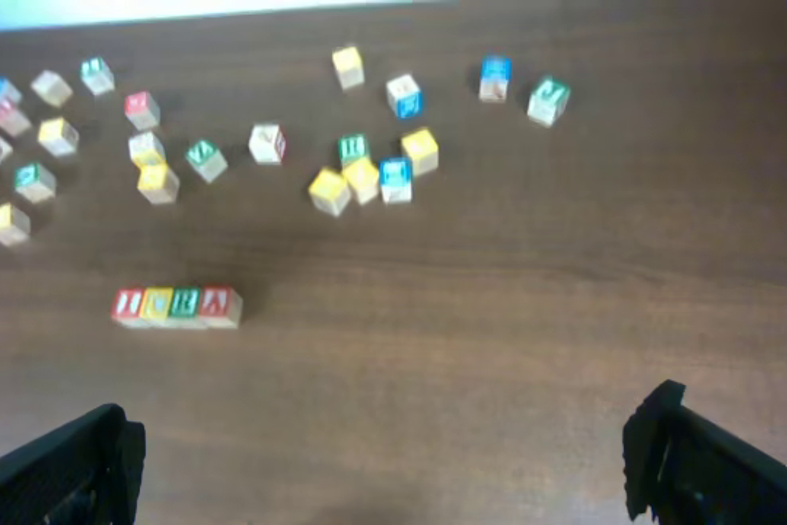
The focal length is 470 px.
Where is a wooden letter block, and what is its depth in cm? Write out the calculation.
Position in the image: (8, 228)
Opposite edges: (8, 203), (8, 245)
Apparent span = 245 - 203 = 42 px
Actual span ≈ 5.0 cm
Depth = focal length * actual span / apparent span = 470 * 5.0 / 42 = 56.0 cm
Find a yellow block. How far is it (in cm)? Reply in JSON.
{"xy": [419, 145], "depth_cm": 49.6}
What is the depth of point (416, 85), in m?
0.58
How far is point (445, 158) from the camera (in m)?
0.52
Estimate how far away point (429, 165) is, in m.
0.51
